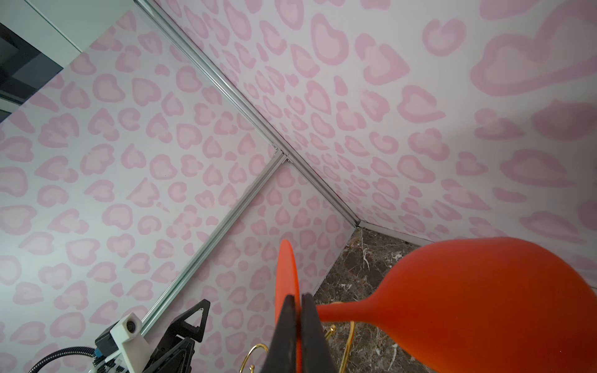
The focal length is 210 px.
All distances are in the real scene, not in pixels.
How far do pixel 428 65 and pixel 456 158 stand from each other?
14.8 centimetres

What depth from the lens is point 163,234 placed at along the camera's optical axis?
0.629 m

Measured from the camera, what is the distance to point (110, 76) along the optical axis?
56.5 cm

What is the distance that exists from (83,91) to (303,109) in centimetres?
58.3

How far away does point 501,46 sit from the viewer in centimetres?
19.6

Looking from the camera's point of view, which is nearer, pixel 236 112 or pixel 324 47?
pixel 324 47

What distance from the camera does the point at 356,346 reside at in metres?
0.519

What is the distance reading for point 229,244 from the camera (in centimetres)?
69.9

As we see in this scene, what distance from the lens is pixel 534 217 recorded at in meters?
0.304

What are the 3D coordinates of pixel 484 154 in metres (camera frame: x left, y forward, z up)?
(-0.257, 0.284, 0.043)

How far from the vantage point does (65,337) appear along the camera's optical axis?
0.555 meters

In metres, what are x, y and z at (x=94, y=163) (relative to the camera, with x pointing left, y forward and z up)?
(0.547, 0.562, 0.062)

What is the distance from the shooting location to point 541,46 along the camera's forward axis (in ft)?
0.590

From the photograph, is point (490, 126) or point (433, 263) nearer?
point (433, 263)

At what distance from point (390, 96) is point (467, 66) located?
101mm

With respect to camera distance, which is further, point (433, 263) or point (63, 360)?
point (63, 360)

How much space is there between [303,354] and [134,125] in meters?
0.733

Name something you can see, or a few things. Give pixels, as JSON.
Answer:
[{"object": "gold wire wine glass rack", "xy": [255, 350]}]
